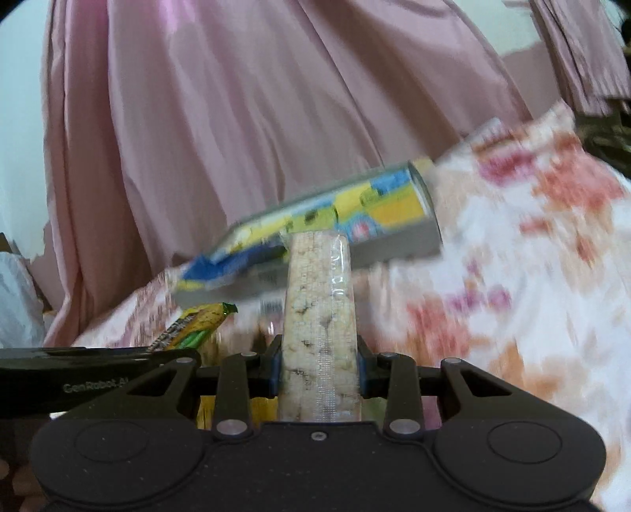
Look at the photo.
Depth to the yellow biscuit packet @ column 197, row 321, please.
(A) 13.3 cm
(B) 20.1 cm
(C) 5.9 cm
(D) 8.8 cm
B
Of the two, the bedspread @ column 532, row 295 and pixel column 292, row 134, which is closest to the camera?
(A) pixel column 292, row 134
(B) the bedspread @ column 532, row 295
B
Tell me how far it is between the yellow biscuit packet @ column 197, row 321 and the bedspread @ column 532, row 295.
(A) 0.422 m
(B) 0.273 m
B
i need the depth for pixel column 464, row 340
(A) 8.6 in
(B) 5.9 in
A
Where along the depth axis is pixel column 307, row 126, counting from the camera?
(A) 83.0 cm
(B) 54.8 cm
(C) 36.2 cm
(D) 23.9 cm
B
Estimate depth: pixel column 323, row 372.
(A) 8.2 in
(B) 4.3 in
B
